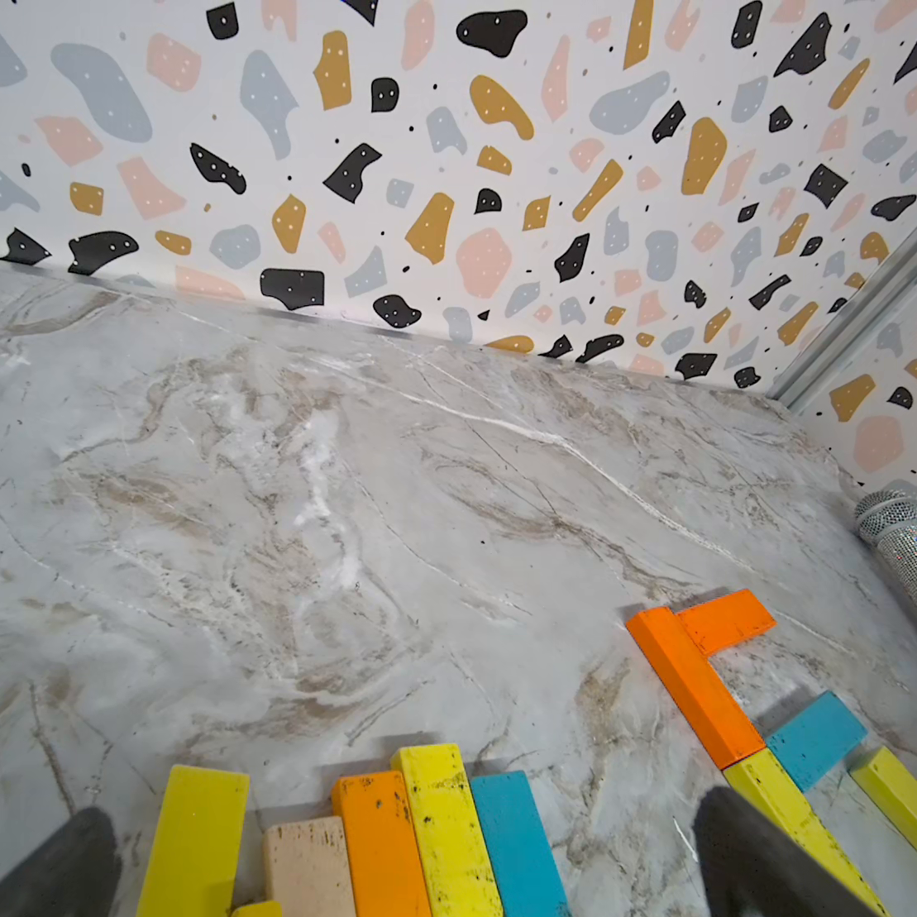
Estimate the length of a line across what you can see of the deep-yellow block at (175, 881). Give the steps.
Physical size ≈ 2.9 cm
Edge pixels: (146, 875), (231, 894)
Apparent size = sqrt((231 - 146)^2 + (894 - 875)^2) = 87 px
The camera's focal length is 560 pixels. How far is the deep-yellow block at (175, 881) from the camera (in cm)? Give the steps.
Depth = focal length * physical size / apparent size = 560 * 2.9 / 87 = 18.7 cm
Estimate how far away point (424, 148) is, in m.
0.432
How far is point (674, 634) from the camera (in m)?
0.346
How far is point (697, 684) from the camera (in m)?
0.327
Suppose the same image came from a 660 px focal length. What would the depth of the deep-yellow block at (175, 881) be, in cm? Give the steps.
Depth = focal length * physical size / apparent size = 660 * 2.9 / 87 = 22.0 cm
